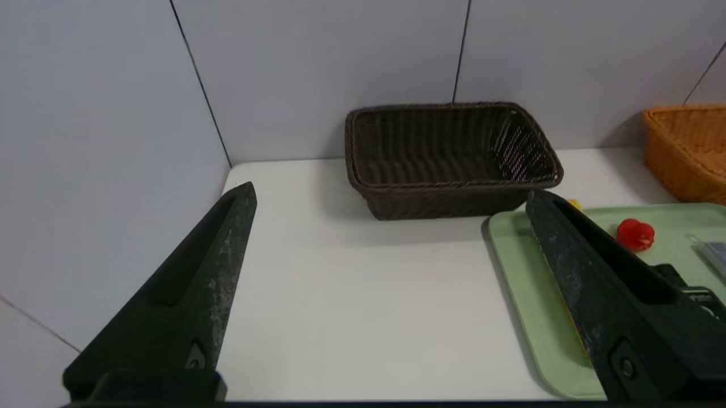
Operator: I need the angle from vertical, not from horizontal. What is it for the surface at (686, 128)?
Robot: around 12 deg
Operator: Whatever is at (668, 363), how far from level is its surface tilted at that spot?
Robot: around 89 deg
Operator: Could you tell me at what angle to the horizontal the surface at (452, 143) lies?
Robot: around 82 deg
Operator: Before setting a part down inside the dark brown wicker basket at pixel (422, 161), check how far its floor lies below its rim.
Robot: around 9.1 cm
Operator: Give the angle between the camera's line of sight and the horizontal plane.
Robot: around 46 deg
